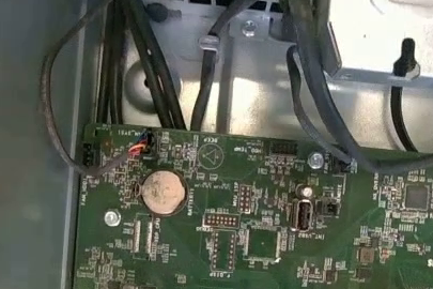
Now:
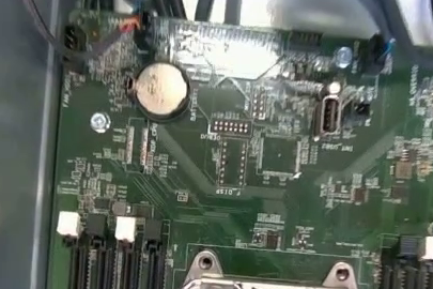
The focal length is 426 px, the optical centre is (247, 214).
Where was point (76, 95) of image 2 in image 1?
[91, 195]
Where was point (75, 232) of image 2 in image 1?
out of view
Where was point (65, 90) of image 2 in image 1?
[83, 191]
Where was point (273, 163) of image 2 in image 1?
[257, 250]
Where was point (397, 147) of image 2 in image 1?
[362, 235]
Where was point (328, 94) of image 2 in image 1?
[302, 198]
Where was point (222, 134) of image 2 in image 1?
[215, 226]
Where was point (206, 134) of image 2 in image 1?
[201, 227]
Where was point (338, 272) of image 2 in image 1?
out of view
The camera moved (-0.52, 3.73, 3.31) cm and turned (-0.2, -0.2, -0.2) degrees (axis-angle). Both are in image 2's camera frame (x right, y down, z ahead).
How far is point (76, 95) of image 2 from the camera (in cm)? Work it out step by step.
In image 1: (91, 195)
Lens distortion: small
Corrected for the turn = (91, 195) rotated by (0.2, 0.2, 0.2) degrees = (93, 193)
Shift in y = 193 - 95 = 98 px
Pixels from centre = 193 - 214 = -21 px
Depth = (focal length × move down - pixels from centre × move ahead) / shift = (426 × 3.73 - (-21) × 3.31) / 98 = (1588.98 - (-69.51)) / 98 = 1658.49 / 98 = 16.9 cm
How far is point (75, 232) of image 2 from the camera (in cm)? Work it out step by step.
In image 1: out of view, so can't triangulate
Estimated depth ≈ 15.2 cm
